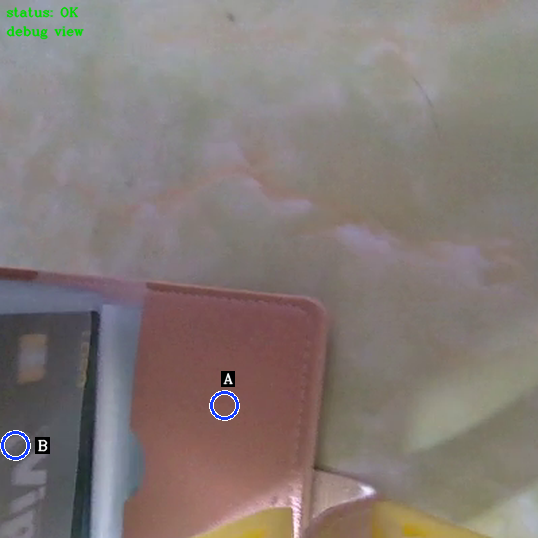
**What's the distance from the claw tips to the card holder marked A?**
My estimate: 2.0 inches.

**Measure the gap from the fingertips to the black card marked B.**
Around 3.1 inches to the black card marked B.

